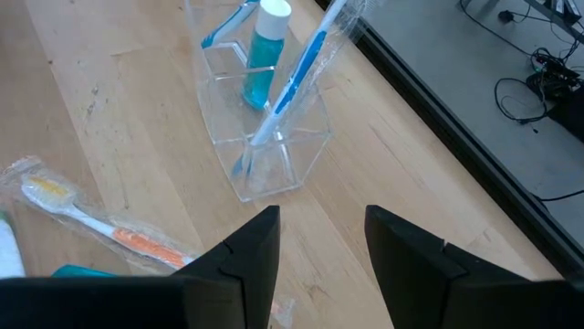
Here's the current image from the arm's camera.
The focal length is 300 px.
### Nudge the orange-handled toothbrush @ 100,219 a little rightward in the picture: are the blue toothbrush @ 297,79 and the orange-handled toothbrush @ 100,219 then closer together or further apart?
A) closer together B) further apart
A) closer together

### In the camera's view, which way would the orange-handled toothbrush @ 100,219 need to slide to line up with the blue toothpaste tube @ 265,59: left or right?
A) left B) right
B) right

